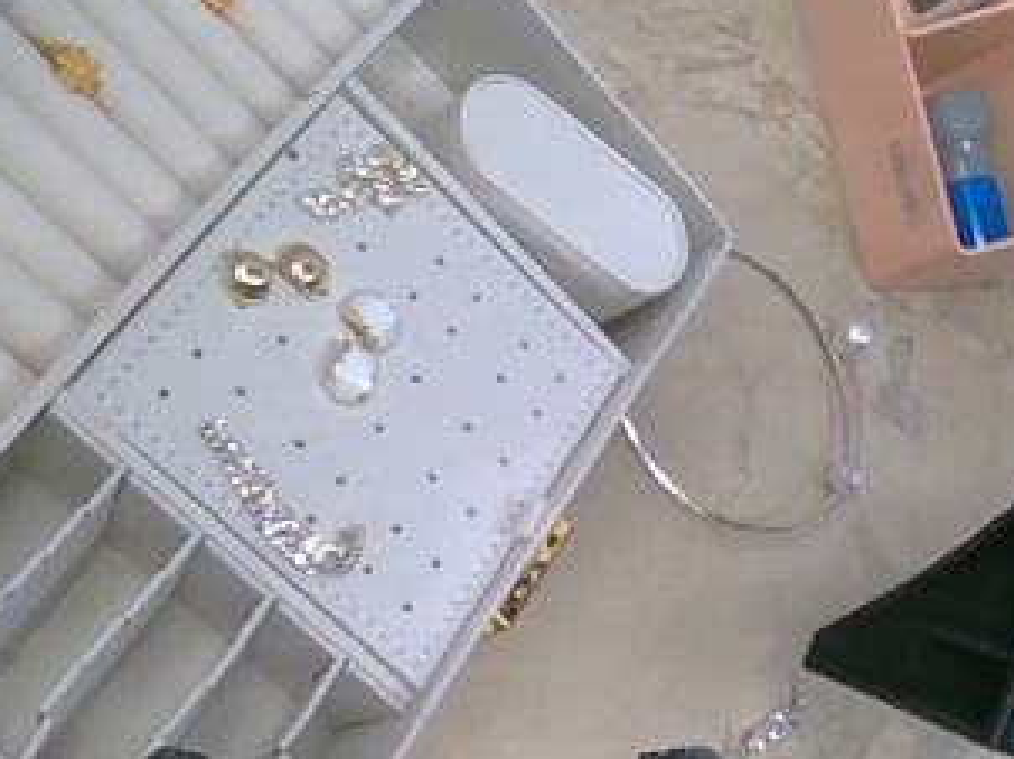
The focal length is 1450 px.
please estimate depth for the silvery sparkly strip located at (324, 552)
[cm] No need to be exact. The silvery sparkly strip located at (324, 552) sits about 30 centimeters away.
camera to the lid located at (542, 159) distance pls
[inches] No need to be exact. 14 inches or so.
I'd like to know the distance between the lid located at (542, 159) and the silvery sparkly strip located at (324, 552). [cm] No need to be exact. Somewhere around 11 centimeters.
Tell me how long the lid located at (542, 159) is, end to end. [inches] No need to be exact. 3 inches or so.
